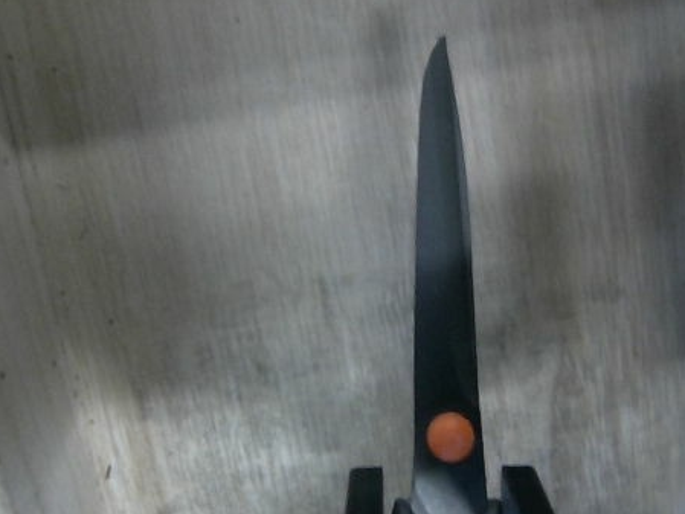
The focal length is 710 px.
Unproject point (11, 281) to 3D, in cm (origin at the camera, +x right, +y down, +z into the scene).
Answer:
(-7.3, 0.5, 16.2)

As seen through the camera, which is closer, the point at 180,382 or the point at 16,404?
the point at 16,404

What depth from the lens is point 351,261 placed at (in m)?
0.170

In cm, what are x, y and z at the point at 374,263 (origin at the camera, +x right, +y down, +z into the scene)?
(0.8, 0.1, 17.0)

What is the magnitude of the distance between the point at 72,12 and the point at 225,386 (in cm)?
9.4

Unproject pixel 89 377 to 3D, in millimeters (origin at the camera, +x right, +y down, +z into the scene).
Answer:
(-62, 30, 179)

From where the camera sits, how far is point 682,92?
16.0cm

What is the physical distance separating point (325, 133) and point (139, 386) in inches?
3.04

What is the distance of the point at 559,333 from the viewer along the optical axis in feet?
0.559

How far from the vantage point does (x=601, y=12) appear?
0.158 metres

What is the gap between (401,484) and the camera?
17.9 cm

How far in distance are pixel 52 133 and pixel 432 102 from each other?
91 millimetres

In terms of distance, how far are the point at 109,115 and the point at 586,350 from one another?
12.7cm

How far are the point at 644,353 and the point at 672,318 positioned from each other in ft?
0.036

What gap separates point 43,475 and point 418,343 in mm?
92

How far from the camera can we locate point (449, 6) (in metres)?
0.160

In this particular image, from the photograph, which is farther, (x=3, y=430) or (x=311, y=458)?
(x=311, y=458)

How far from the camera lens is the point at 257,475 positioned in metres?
0.180

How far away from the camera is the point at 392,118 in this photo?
16.4 cm

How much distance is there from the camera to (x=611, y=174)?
0.164 meters
